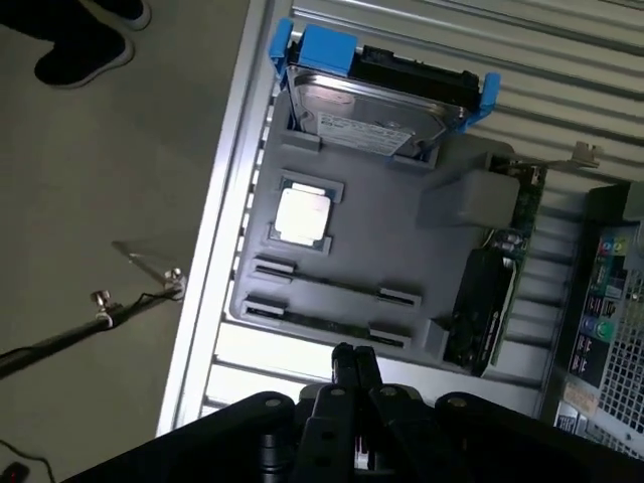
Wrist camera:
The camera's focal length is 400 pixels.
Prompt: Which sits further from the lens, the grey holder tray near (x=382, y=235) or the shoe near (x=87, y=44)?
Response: The shoe, by depth.

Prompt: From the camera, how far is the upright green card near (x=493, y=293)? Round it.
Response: About 28 centimetres.

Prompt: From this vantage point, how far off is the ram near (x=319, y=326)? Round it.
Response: 34 centimetres.

